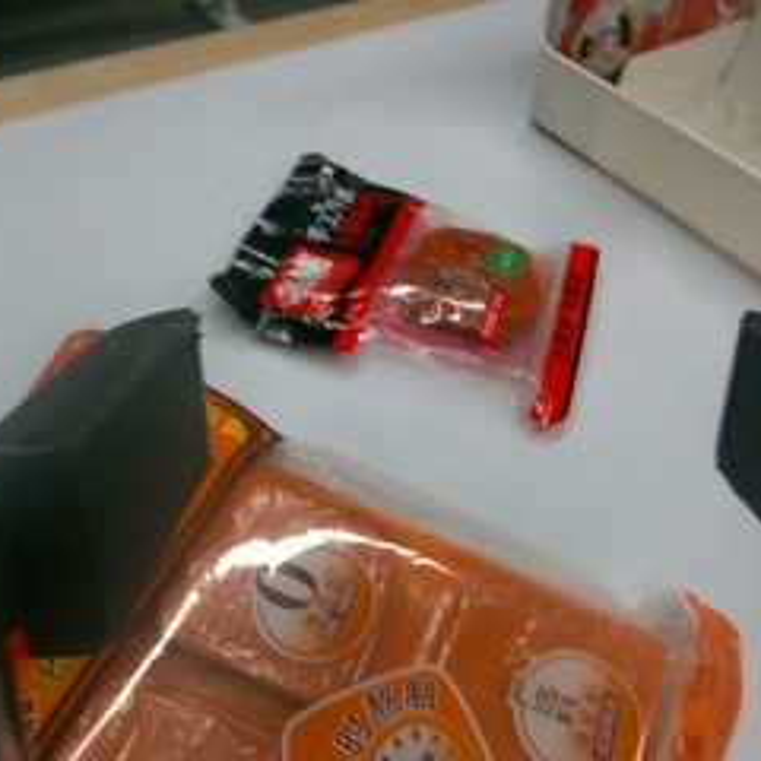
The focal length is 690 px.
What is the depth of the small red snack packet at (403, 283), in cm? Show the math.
True size ~ 15.4 cm
Endpoints: (250, 232), (581, 342)
Size in the image = sqrt((581 - 250)**2 + (342 - 232)**2) = 349 px
Depth = focal length * true size / size in the image = 690 * 15.4 / 349 = 30.4 cm
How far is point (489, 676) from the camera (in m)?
0.19
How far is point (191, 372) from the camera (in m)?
0.09
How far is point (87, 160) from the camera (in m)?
0.34
